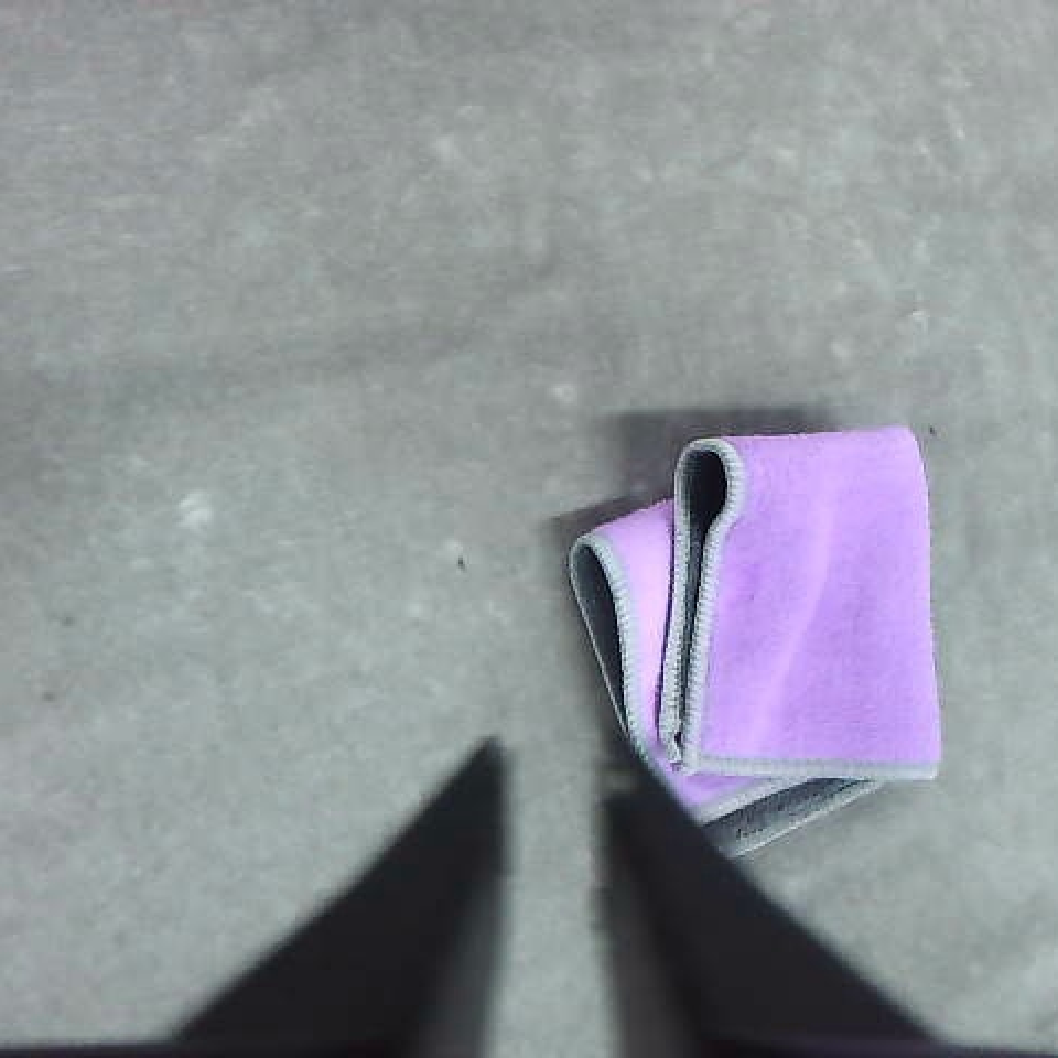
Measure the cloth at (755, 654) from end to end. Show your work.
True size ≈ 12.4 cm
Edge pixels: (743, 436), (763, 799)
Apparent size = √((763 - 743)² + (799 - 436)²) = 364 px
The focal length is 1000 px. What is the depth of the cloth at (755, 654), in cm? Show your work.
Depth = focal length · true size / apparent size = 1000 · 12.4 / 364 = 34.1 cm
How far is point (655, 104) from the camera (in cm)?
37.5
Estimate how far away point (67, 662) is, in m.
0.262
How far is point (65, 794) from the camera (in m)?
0.258
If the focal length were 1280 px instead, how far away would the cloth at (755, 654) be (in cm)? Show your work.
Depth = focal length · true size / apparent size = 1280 · 12.4 / 364 = 43.6 cm
